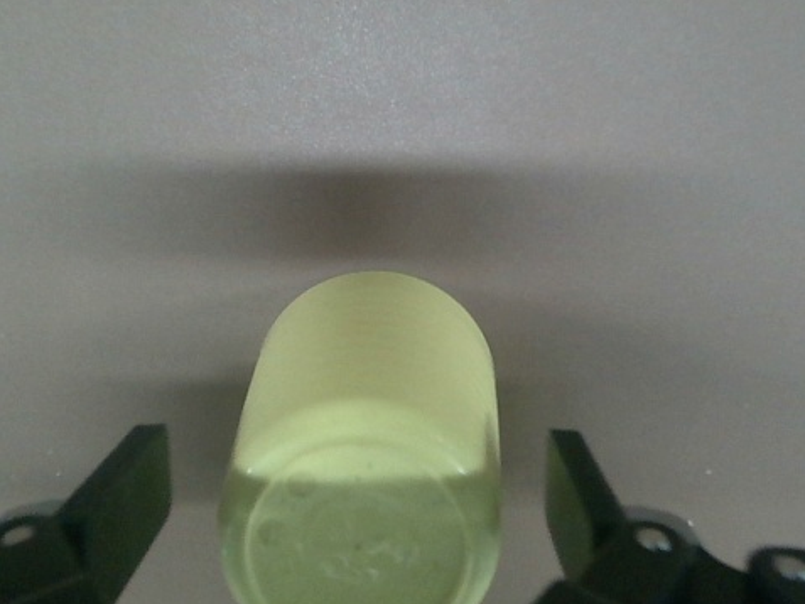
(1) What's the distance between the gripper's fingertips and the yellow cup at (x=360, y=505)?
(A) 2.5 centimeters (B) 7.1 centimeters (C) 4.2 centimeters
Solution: (C) 4.2 centimeters
